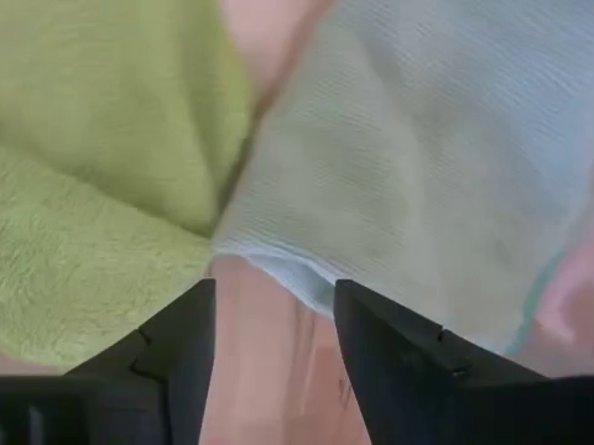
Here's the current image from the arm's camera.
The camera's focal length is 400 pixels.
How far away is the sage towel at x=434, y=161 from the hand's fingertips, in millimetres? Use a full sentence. The gap from the gripper tips to the sage towel at x=434, y=161 is around 137 mm.
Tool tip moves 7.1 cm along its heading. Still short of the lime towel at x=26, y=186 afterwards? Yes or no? no
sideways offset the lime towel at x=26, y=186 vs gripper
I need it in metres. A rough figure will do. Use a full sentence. Centering the tool tip on the lime towel at x=26, y=186 calls for a sideways translation of 0.09 m left.
